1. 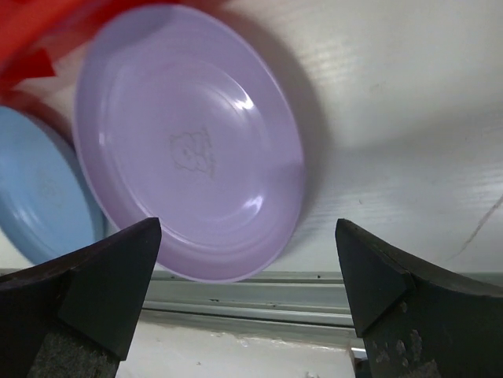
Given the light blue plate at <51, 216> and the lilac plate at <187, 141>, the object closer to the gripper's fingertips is the lilac plate.
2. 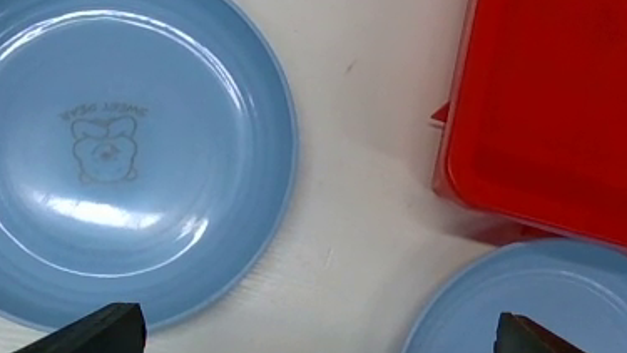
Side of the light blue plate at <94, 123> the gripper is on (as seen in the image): right
